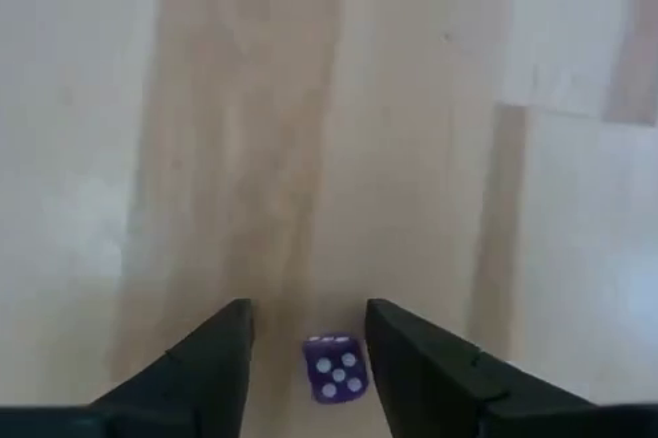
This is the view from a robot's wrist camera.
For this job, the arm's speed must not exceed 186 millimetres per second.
1. Is the breadth of the small purple die at pixel (335, 368) smaller than 3 cm? Yes or no?
yes
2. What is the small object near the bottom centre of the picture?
A die
3. Compute the depth of the small purple die at pixel (335, 368) in camera coordinates.
Maybe 10.3 cm.
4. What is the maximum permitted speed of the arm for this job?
186 millimetres per second
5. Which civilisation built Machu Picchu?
The Inca
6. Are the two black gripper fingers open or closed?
The gripper fingers are open, with a gap separating their tips.
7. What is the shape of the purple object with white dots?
A cube
